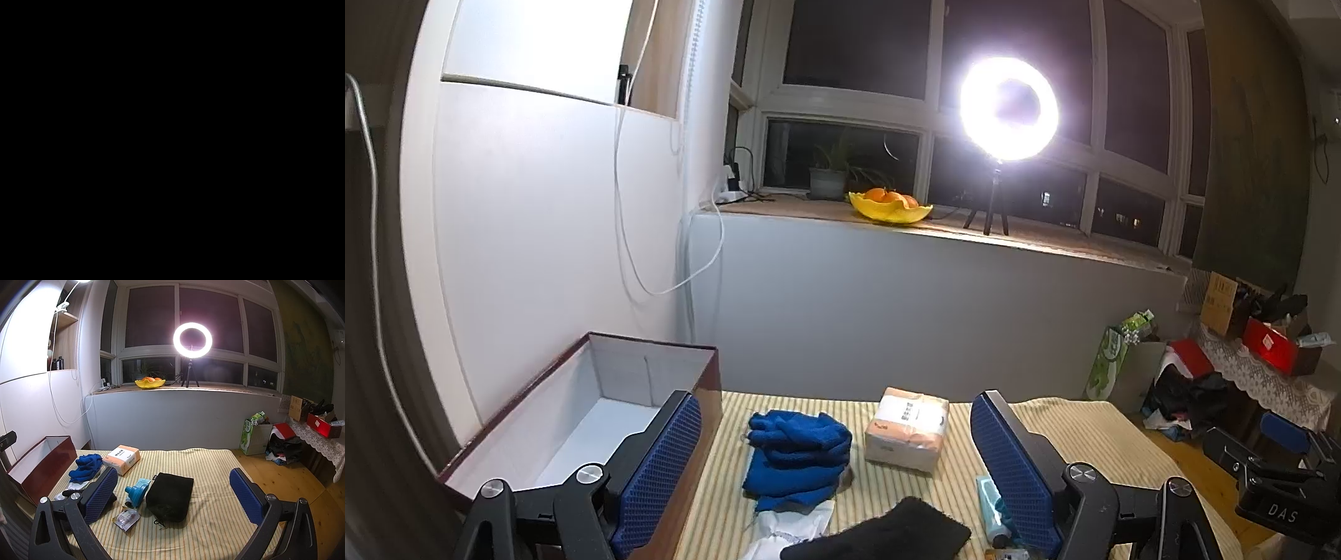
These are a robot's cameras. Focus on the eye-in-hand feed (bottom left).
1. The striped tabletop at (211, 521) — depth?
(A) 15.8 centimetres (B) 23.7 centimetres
(B)
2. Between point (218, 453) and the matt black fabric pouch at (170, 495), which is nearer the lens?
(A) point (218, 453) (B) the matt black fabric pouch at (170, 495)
(B)
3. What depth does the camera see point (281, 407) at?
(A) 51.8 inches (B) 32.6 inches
(B)
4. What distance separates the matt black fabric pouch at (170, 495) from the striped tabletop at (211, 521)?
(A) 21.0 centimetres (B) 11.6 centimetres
(B)
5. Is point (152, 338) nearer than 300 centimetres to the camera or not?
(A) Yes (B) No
(A)
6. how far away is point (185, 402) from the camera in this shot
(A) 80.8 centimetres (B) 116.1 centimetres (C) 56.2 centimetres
(A)
